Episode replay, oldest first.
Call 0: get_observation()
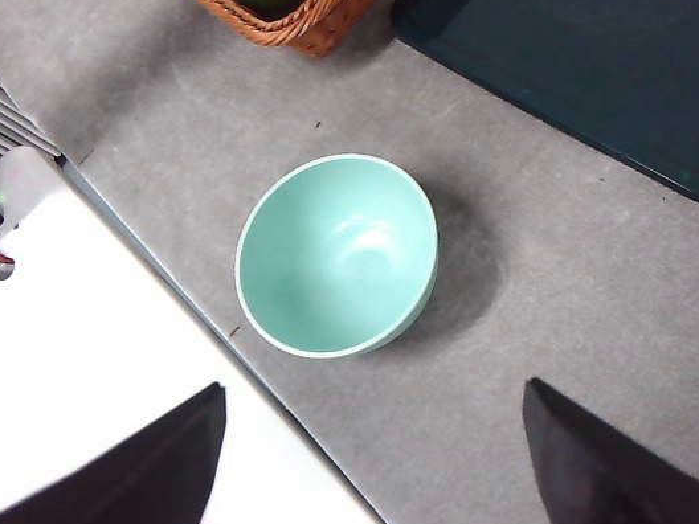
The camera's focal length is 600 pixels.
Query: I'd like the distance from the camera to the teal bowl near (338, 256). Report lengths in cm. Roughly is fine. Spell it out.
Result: Thirty-nine centimetres.
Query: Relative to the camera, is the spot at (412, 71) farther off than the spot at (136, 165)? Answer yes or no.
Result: No.
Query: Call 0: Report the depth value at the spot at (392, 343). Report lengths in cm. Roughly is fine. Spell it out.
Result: Thirty-six centimetres.
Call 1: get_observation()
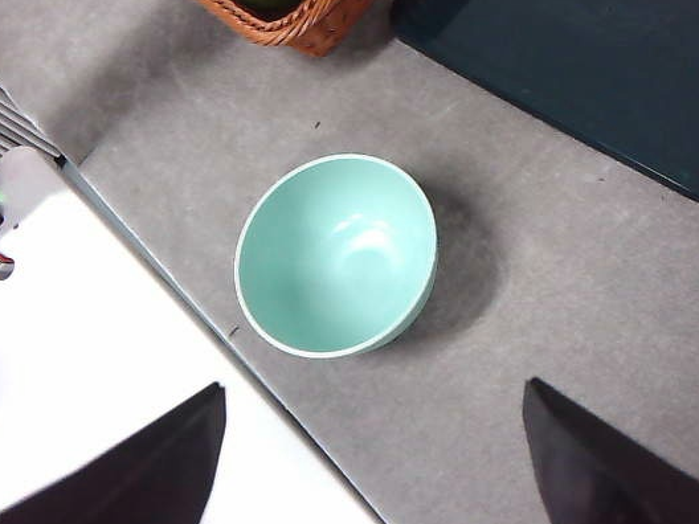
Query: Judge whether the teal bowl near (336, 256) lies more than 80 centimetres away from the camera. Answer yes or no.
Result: No.
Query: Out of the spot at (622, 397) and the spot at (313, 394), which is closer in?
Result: The spot at (622, 397).
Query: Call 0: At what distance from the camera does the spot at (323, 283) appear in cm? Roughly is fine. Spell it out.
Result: Thirty-eight centimetres.
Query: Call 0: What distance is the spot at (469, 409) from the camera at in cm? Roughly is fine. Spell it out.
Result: Thirty-three centimetres.
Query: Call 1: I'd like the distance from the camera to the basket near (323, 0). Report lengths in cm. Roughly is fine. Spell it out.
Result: Thirty-nine centimetres.
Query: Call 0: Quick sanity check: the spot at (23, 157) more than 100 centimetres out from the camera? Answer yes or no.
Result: No.
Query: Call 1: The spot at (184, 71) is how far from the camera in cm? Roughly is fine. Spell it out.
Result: Fifty centimetres.
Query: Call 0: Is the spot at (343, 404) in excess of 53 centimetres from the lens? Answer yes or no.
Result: No.
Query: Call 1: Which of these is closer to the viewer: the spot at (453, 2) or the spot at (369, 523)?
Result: The spot at (369, 523).
